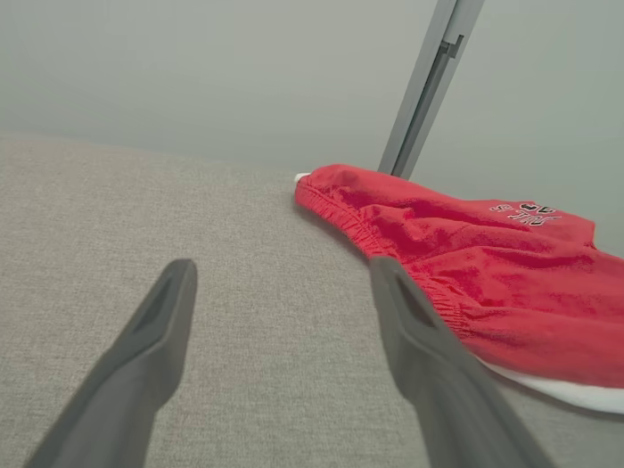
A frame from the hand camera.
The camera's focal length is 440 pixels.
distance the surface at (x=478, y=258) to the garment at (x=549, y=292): 4.7 cm
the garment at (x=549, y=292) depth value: 27.4 cm
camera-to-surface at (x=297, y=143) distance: 71.8 cm
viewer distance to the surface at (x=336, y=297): 26.8 cm
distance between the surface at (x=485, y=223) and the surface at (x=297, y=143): 44.2 cm
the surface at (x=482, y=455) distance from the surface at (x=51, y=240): 26.3 cm
